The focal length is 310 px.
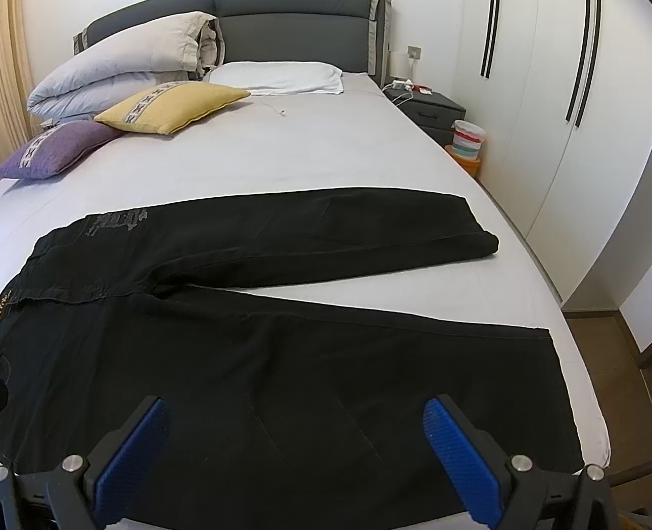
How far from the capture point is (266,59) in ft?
5.507

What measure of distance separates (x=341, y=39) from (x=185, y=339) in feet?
7.032

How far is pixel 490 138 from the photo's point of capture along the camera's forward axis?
178.3cm

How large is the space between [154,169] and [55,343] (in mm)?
477

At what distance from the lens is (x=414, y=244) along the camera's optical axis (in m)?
0.424

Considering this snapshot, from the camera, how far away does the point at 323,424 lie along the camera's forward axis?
0.232 meters

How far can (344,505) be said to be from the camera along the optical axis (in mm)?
180

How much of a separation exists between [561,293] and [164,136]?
6.188 feet

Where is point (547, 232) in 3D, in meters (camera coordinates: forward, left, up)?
(1.410, -1.224, 0.221)

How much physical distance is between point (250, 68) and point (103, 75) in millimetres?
797

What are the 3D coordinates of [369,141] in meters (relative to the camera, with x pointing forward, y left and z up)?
(0.783, -0.120, 0.328)

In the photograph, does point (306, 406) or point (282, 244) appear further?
point (282, 244)

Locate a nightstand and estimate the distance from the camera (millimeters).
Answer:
(427, 102), 1846 millimeters

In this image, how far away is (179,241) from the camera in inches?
15.60

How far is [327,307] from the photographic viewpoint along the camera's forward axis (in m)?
0.326

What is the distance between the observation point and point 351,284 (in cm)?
36.1

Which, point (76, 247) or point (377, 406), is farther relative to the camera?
point (76, 247)

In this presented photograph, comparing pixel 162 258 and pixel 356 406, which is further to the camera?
pixel 162 258
